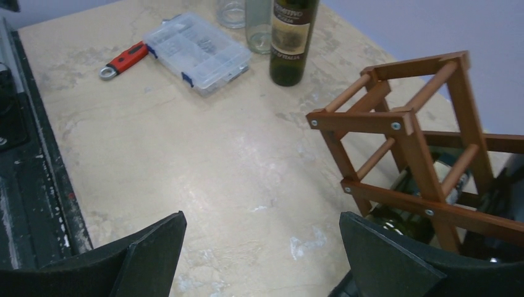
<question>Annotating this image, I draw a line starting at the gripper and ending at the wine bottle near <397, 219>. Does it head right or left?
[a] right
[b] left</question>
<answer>[a] right</answer>
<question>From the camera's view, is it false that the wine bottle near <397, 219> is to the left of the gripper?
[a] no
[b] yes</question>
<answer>[b] yes</answer>
